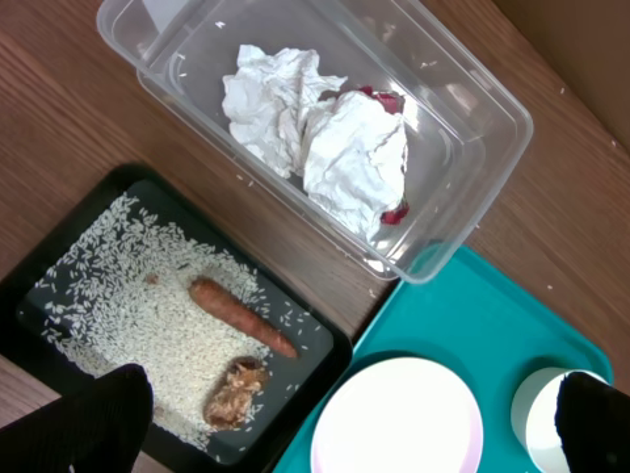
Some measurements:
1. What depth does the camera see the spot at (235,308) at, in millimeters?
approx. 401 millimeters
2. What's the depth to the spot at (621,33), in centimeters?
approx. 38.2 centimeters
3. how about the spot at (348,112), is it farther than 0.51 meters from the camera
no
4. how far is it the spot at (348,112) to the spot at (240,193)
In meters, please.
approx. 0.130 meters
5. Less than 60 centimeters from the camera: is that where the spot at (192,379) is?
yes
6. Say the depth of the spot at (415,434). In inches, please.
approx. 17.6 inches
